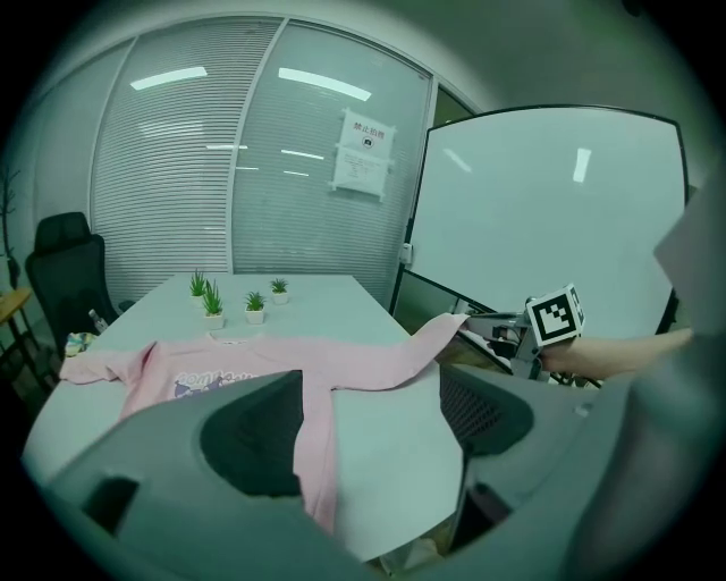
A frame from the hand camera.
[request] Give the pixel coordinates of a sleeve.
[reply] (386, 358)
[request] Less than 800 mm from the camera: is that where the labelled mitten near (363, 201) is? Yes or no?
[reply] Not found.
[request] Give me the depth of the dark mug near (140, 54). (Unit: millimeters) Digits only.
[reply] Not visible.
